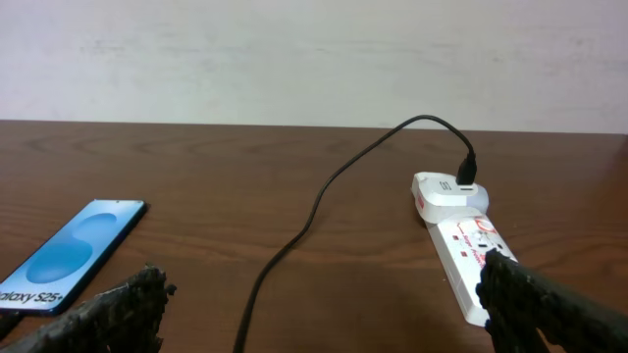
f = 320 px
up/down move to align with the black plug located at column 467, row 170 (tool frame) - Down by 6 cm
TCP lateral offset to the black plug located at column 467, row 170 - Right by 16 cm
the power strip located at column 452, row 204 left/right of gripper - Right
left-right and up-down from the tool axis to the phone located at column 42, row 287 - Left by 24 cm / down by 14 cm
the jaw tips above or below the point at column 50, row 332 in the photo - Above
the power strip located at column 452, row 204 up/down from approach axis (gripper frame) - Down by 9 cm
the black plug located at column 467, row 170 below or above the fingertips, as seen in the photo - Above
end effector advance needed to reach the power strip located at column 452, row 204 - 21 cm
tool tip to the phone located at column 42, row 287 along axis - 14 cm
